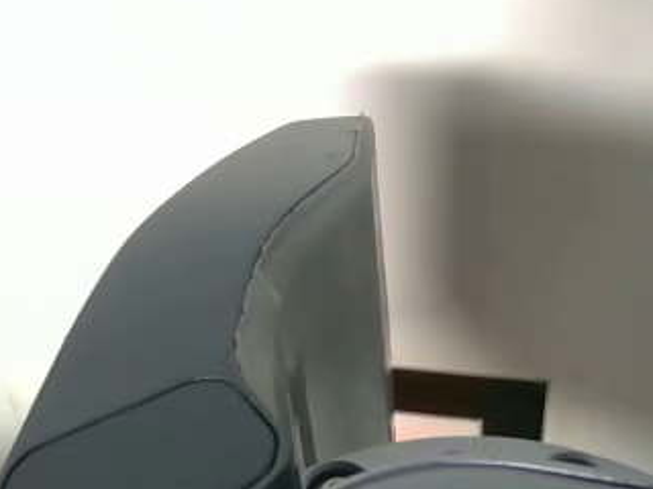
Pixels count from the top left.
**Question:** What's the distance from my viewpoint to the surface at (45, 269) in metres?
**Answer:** 0.242

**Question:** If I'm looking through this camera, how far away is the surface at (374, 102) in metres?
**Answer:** 0.187

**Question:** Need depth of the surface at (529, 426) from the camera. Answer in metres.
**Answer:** 0.233

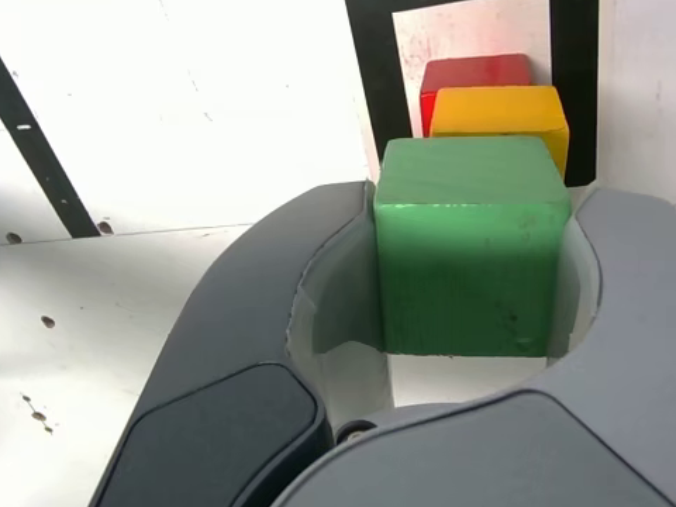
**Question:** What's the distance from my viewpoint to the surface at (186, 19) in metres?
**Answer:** 0.239

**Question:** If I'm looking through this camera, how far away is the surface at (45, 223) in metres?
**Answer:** 0.327

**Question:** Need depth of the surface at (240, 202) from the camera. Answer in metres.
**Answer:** 0.290

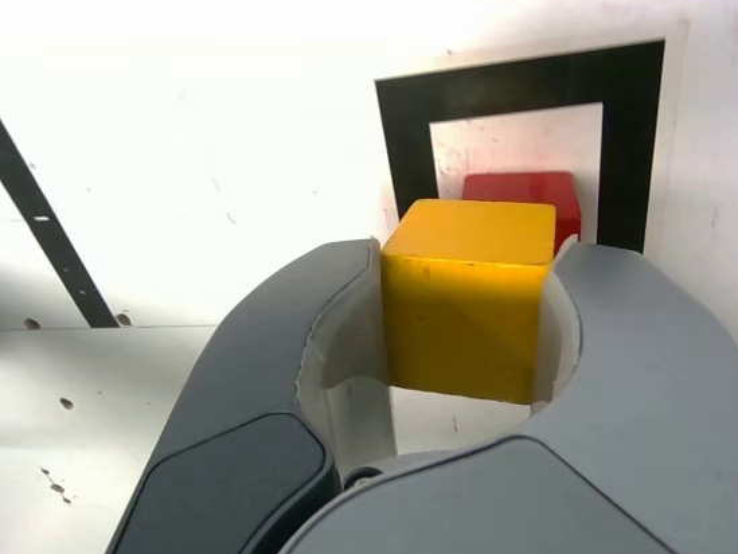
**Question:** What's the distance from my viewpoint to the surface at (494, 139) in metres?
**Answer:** 0.197

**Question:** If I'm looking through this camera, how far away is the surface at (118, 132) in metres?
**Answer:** 0.229

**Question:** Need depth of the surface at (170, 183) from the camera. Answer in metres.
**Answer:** 0.238

